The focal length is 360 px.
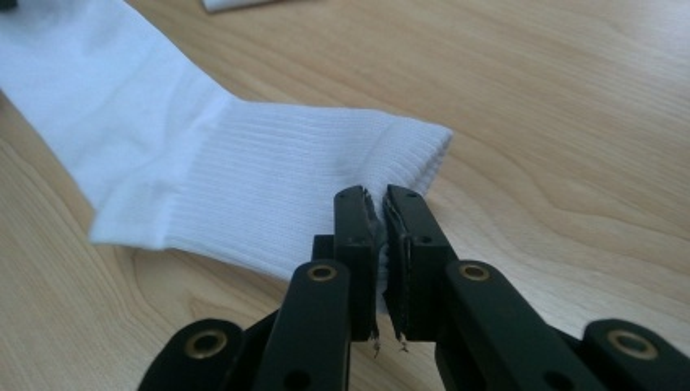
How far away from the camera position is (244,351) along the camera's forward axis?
0.06 metres

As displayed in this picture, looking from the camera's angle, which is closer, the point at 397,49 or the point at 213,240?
the point at 213,240

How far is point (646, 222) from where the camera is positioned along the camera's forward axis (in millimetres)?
136

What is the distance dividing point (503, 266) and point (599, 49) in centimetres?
12.5

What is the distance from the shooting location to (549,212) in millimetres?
144

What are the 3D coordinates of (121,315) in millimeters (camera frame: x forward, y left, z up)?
(158, 100, -54)

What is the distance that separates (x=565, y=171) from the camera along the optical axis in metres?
0.15

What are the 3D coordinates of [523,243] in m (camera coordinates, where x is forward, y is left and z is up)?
(0.141, -0.071, -0.019)

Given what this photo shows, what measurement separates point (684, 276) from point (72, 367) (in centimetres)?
24.4

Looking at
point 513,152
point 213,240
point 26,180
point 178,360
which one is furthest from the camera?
point 26,180

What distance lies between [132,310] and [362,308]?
130 mm

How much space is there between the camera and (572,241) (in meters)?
0.14

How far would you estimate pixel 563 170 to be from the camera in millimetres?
151

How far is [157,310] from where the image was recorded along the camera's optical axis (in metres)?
0.16

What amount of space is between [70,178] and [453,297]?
222 millimetres

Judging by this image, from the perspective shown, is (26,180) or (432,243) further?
(26,180)

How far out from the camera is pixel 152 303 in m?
0.16

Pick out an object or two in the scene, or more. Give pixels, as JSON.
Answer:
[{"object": "ribbed cuff", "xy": [326, 175]}]
